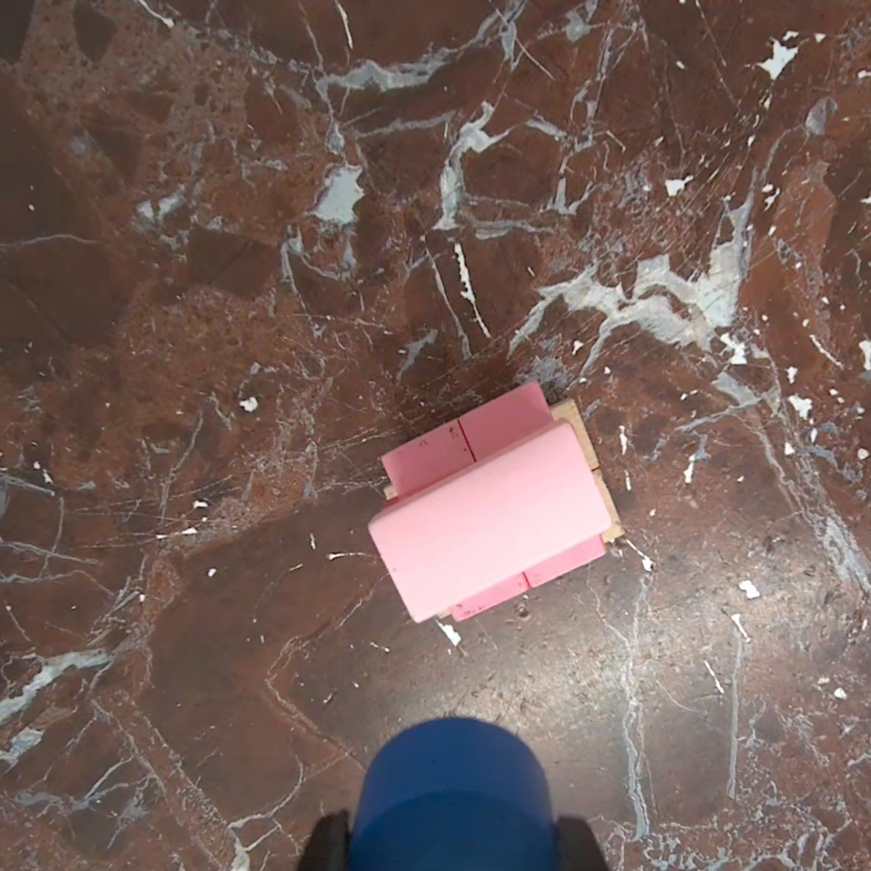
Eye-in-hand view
which farther the pale pink bar seen at <512, 509> vs the blue disc seen at <455, 870> = the pale pink bar
the pale pink bar seen at <512, 509> → the blue disc seen at <455, 870> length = 4 in
